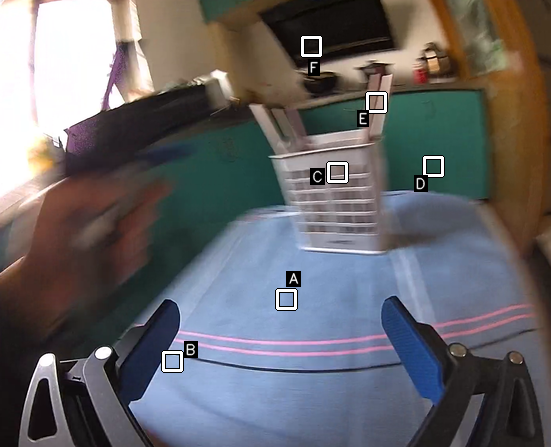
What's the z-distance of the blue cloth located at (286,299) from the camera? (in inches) 12
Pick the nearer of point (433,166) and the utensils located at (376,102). utensils located at (376,102)
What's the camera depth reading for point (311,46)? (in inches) 60
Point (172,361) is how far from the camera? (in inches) 9
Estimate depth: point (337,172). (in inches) 12
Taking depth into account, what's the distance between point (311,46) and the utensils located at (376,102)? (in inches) 69
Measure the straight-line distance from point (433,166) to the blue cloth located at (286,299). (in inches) 56
